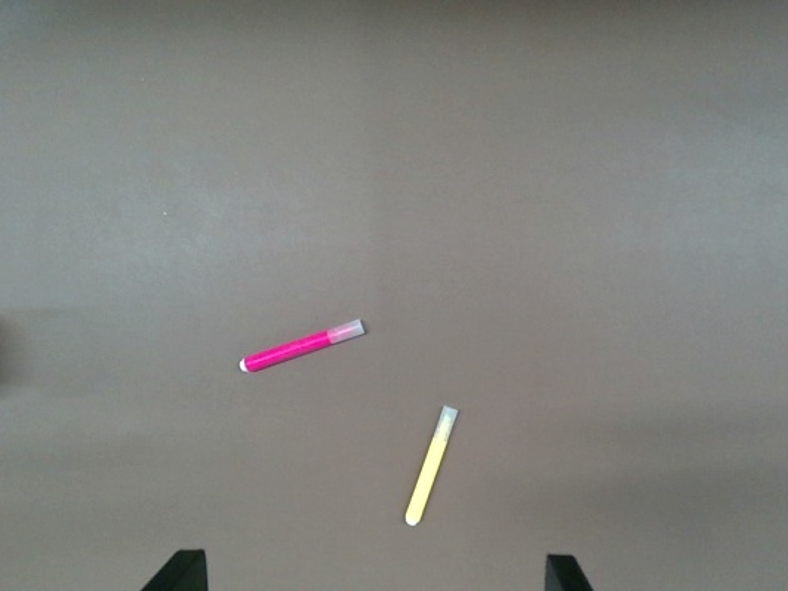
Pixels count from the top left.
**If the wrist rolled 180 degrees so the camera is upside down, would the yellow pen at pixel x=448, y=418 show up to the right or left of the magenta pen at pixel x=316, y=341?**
Left.

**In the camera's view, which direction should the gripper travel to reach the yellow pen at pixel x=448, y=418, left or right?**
Right.

